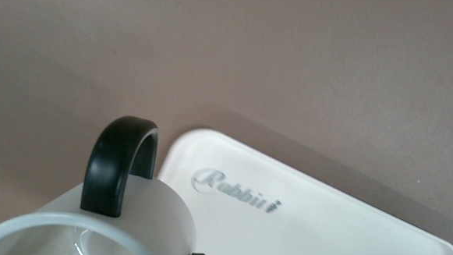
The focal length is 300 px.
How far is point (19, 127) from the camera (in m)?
0.284
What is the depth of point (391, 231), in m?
0.293
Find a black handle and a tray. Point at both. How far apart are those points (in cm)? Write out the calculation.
Black handle: pixel (124, 150), depth ≈ 11.4 cm
Tray: pixel (284, 237), depth ≈ 30.0 cm
Offset across the image ≈ 13.3 cm
Depth offset = 30.0 − 11.4 = 18.6 cm
Total distance = √(offset across the image² + depth offset²) = √(13.3² + 18.6²) = 22.9 cm
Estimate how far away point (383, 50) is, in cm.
25.0
